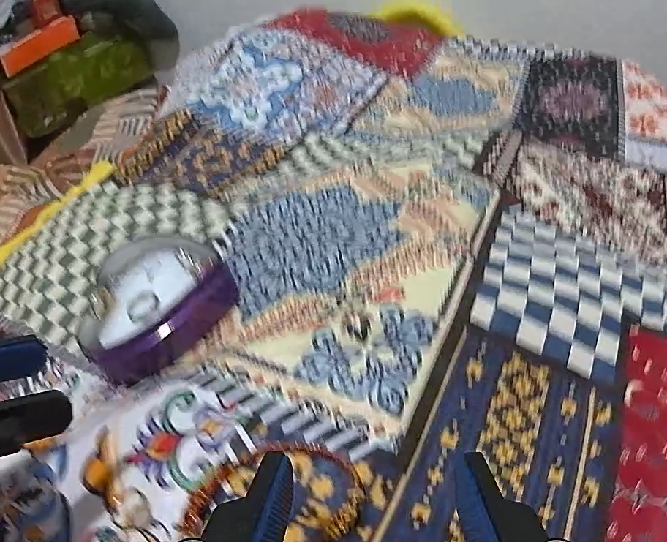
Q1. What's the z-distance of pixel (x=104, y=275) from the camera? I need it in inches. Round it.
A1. Roughly 11 inches from the viewpoint.

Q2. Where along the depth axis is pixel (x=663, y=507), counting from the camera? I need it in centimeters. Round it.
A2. Looks like 14 centimeters.

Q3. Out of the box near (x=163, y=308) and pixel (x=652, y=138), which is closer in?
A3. The box near (x=163, y=308) is closest.

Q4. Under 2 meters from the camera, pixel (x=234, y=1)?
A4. yes

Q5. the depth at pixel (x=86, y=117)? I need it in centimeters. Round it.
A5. About 107 centimeters.

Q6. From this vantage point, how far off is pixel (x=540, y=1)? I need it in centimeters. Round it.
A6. The depth is 101 centimeters.

